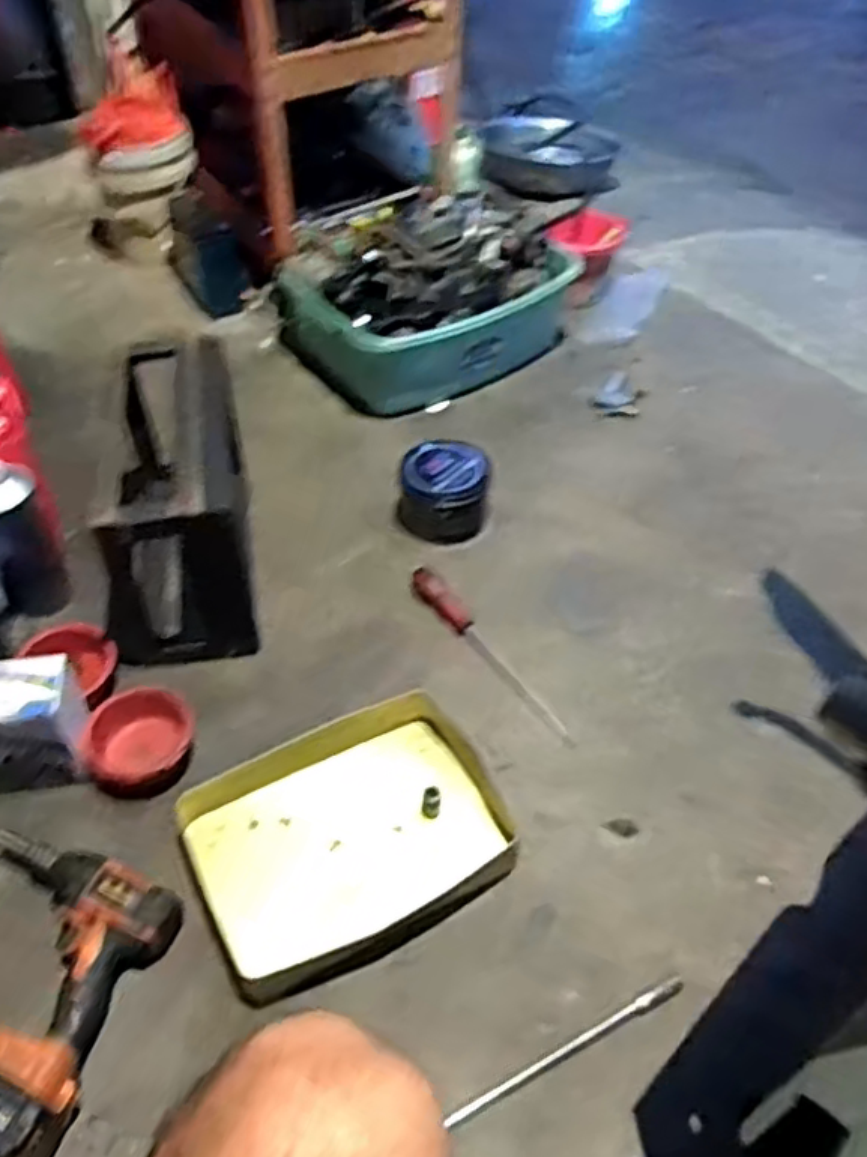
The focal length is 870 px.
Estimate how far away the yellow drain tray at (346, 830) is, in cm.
89.4
